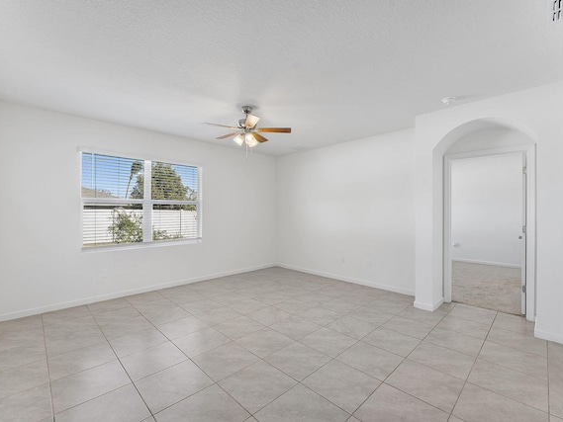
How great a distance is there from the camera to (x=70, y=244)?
3857 mm

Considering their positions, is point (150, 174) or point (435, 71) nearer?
point (435, 71)

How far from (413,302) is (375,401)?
235 cm

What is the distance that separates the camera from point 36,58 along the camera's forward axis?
2454 millimetres

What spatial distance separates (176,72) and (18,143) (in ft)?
8.00

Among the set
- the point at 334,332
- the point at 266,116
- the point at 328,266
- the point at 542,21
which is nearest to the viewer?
the point at 542,21

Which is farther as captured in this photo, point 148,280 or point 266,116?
point 148,280

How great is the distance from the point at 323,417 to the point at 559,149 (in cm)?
327

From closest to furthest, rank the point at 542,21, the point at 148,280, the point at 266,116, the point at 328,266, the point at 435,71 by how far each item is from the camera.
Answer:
the point at 542,21
the point at 435,71
the point at 266,116
the point at 148,280
the point at 328,266

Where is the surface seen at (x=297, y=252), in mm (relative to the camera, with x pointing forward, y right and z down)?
(6105, 352, 914)

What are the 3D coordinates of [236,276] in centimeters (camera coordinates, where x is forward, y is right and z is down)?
(559, -88, 131)

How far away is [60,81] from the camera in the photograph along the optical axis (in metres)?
2.87

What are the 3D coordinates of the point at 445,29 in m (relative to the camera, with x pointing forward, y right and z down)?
(1.95, 1.17, -1.29)

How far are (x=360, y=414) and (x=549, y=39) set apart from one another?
118 inches

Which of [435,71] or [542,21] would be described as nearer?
[542,21]

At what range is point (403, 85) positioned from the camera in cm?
284

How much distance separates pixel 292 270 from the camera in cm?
610

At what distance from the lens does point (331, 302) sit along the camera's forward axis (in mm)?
3969

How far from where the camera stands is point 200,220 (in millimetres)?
5286

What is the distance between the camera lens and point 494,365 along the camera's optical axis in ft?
7.63

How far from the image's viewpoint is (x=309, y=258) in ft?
19.2

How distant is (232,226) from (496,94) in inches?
182

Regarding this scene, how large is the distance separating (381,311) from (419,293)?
0.61 m
